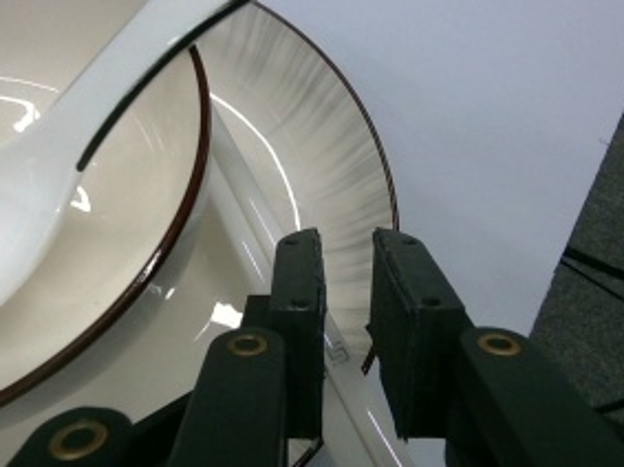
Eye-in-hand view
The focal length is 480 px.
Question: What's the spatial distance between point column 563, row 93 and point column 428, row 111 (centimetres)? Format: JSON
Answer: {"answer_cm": 6.2}

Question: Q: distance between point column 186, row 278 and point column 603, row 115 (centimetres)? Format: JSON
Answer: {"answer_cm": 17.9}

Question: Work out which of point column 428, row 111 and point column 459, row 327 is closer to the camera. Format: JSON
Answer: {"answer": "point column 459, row 327"}

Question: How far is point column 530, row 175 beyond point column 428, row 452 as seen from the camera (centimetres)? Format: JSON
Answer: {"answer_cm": 4.3}

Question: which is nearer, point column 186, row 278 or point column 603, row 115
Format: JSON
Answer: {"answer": "point column 186, row 278"}

